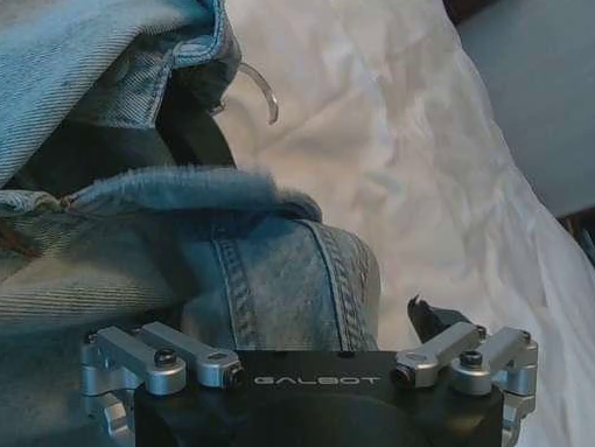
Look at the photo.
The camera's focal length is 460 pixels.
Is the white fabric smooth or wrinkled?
Slightly wrinkled

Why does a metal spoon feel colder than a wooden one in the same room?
Metal conducts heat away from your hand faster than wood does.

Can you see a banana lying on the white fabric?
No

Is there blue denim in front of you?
Yes, there is.

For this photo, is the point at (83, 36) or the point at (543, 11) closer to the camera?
The point at (83, 36).

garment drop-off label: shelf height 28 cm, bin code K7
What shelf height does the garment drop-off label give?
The label gives a shelf height of 28 cm.

